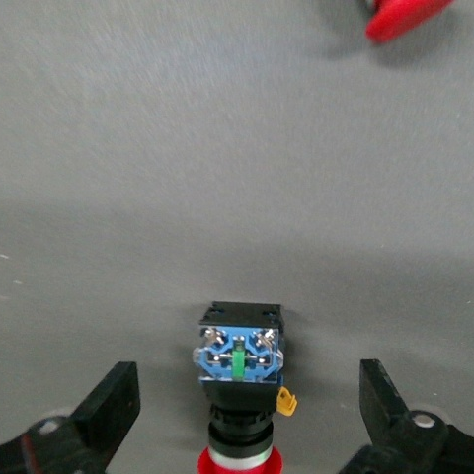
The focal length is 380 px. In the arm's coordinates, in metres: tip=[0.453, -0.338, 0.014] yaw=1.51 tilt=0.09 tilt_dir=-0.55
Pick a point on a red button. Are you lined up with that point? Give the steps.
Red button: pixel (239, 370)
Going straight down, the gripper lands at: (250, 385)
Offset right in the picture ≈ -0.004 m
Offset up in the picture ≈ 0.010 m
Picture right, in the arm's axes = (cos(yaw), sin(yaw)) = (cos(1.51), sin(1.51)) = (0.061, 0.998)
Picture up, in the arm's axes = (-sin(yaw), cos(yaw)) = (-0.998, 0.061)
Move = offset right × picture right + offset up × picture up = -0.004 × (0.061, 0.998) + 0.010 × (-0.998, 0.061) = (-0.010, -0.003) m
Target = tip + move = (0.453, -0.338) + (-0.010, -0.003) = (0.443, -0.341) m
Length of the move = √((-0.010)² + (-0.003)²) = 0.010 m
Lined up (within 0.02 m)? 0.010 < 0.02, so yes
